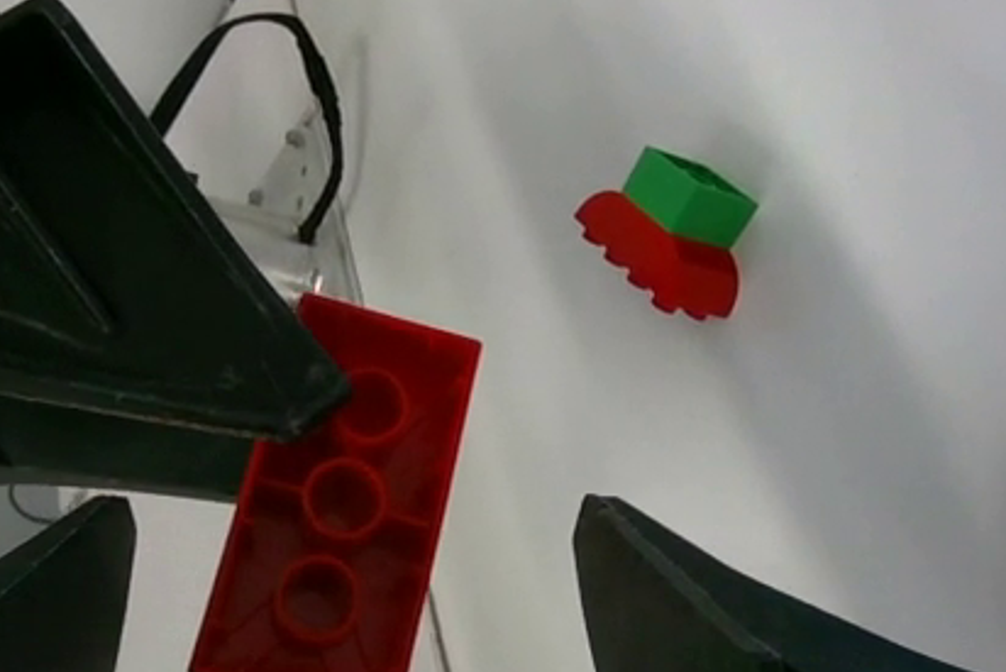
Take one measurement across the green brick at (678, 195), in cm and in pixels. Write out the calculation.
Actual size ≈ 4.2 cm
Opposite edges: (634, 173), (743, 228)
Size in pixels = sqrt((743 - 634)^2 + (228 - 173)^2) = 122 px
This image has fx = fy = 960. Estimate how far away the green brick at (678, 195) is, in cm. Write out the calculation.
Distance from the camera = focal length * actual size / size in pixels = 960 * 4.2 / 122 = 33.0 cm
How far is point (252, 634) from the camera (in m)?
0.14
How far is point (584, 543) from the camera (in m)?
0.14
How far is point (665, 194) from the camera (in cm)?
33.1
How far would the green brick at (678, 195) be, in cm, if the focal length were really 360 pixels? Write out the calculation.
Distance from the camera = focal length * actual size / size in pixels = 360 * 4.2 / 122 = 12.4 cm
